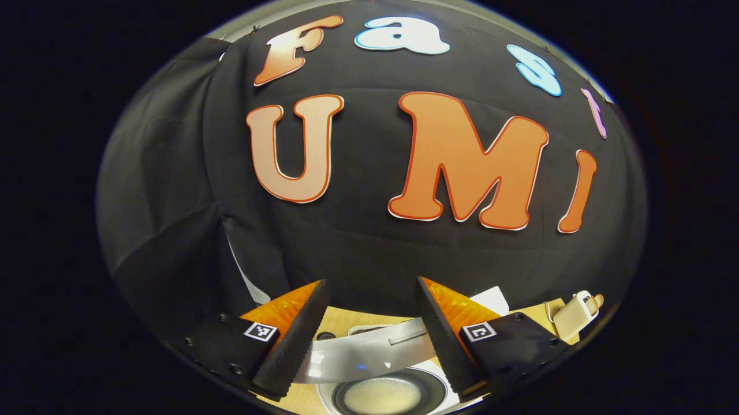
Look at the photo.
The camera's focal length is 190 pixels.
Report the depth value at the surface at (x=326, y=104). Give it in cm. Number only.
32.7
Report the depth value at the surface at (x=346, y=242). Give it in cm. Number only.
47.1
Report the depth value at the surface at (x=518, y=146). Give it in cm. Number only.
27.2
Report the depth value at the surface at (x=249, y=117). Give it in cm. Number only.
39.5
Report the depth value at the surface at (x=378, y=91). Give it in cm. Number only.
29.8
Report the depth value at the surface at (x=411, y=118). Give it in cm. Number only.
30.8
